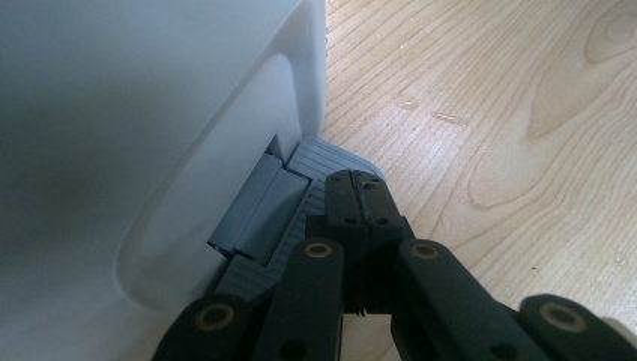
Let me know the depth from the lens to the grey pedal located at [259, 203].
I'd say 9.7 centimeters.
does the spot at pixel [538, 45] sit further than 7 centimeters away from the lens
yes
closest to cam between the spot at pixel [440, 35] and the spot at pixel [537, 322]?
The spot at pixel [537, 322].
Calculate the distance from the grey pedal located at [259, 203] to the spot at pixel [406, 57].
Somewhere around 10.8 centimeters.
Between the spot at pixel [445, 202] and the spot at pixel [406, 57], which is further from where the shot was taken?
The farther one is the spot at pixel [406, 57].
